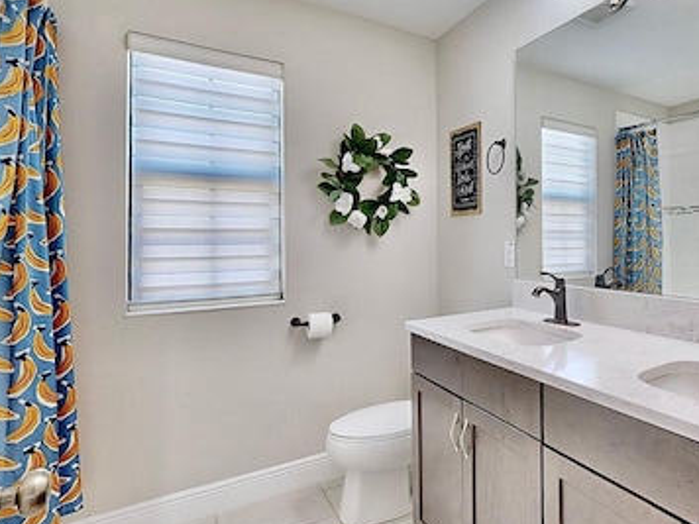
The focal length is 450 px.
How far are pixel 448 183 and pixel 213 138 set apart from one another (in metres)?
1.19

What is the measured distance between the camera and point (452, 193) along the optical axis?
7.86 ft

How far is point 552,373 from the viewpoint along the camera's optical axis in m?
1.07

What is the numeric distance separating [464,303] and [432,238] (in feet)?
1.44

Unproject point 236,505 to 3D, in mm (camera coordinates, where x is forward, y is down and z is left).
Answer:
(2223, 1083, 466)

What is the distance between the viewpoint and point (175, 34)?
2047 millimetres

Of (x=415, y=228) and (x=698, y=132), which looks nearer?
(x=698, y=132)

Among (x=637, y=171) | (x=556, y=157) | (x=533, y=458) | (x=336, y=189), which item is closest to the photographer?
(x=533, y=458)

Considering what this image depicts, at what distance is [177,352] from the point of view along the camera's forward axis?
6.97 feet

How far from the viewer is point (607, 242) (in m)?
1.58

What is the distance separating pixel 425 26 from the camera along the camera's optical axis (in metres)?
2.37

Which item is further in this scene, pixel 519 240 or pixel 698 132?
pixel 519 240

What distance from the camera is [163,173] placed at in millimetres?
2070

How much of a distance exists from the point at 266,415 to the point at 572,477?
1542 mm

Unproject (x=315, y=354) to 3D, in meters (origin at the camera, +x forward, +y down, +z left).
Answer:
(2.36, 0.45, 0.14)

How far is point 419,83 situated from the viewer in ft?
8.19

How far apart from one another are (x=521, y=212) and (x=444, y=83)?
3.22ft

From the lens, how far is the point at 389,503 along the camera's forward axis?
2.01 metres

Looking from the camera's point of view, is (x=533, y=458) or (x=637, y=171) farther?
(x=637, y=171)

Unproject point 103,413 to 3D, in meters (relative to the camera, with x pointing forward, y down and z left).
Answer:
(2.03, 0.59, 0.93)

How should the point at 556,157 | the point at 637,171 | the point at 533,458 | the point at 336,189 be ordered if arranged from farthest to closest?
1. the point at 336,189
2. the point at 556,157
3. the point at 637,171
4. the point at 533,458

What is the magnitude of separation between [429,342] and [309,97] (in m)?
1.36

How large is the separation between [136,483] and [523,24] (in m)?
2.55
